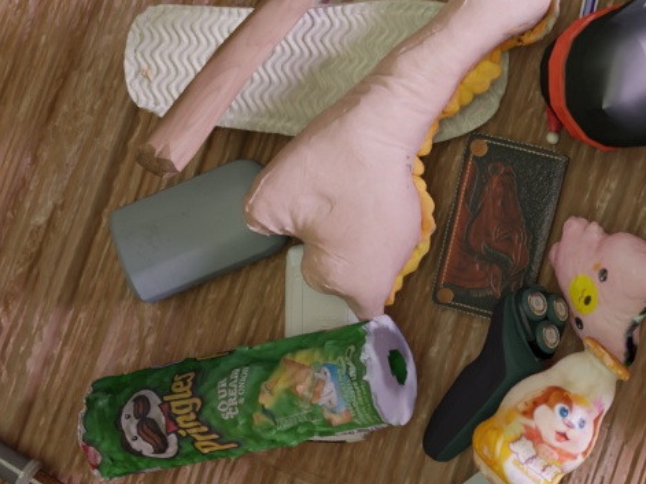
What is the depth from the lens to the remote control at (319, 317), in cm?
87.4
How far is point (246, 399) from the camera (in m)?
0.793
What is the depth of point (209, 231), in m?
0.861
